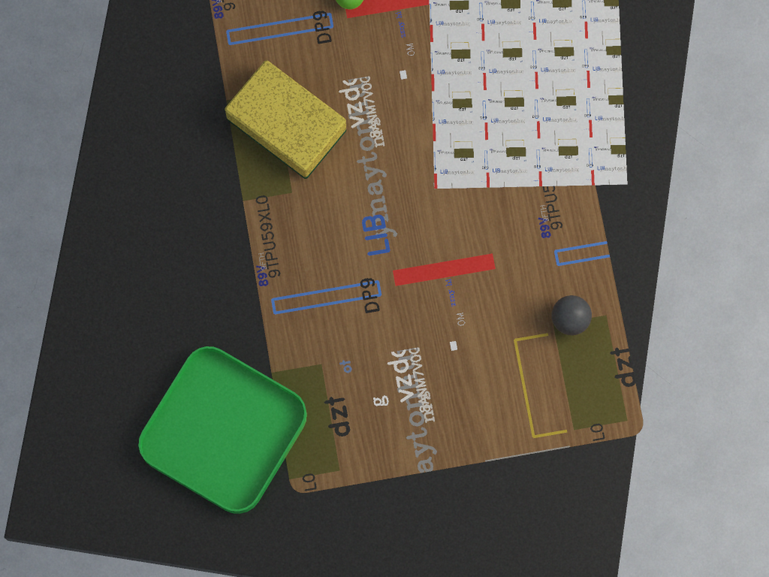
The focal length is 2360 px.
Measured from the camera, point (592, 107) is 2.6m away.
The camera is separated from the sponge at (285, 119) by 2.6m.
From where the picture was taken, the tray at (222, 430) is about 2.5m away.
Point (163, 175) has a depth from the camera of 2.6m.
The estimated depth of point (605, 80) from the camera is 2.6m.
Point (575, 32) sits 2.6m from the camera.
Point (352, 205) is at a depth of 2.6m.
